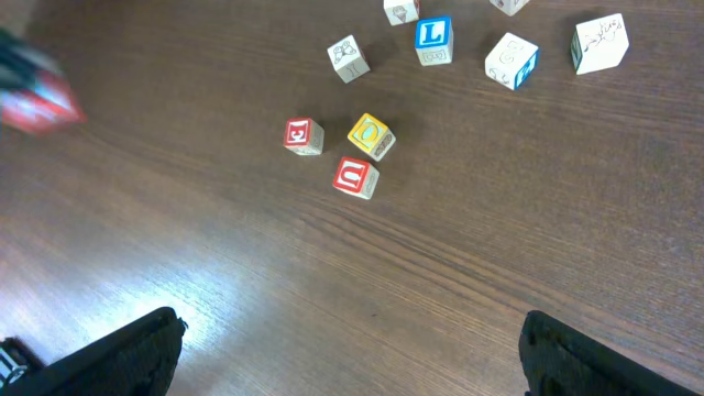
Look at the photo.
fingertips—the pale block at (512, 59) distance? 290 mm.
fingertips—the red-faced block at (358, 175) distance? 244 mm.
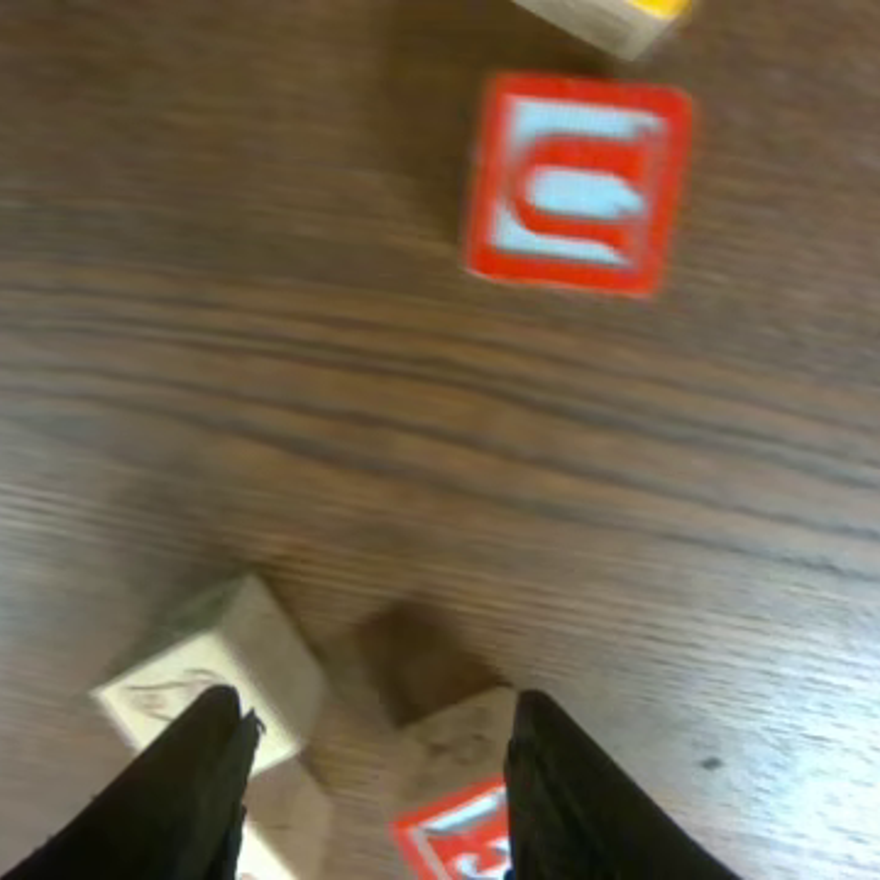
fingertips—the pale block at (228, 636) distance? 63 mm.
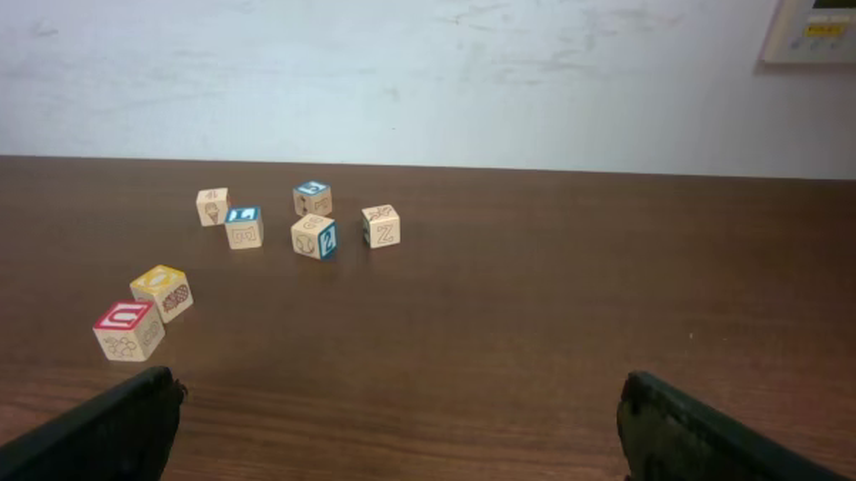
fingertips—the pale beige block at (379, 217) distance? 353 mm.
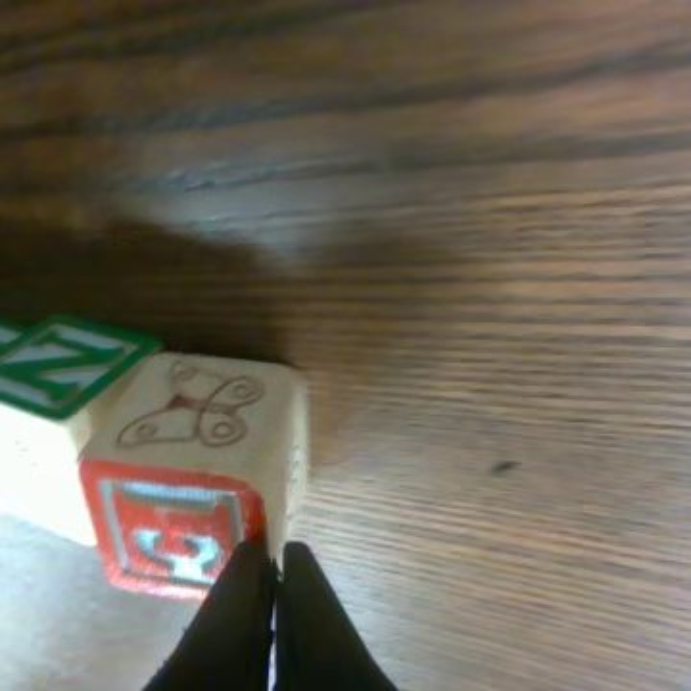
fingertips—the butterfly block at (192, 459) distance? 21 mm.
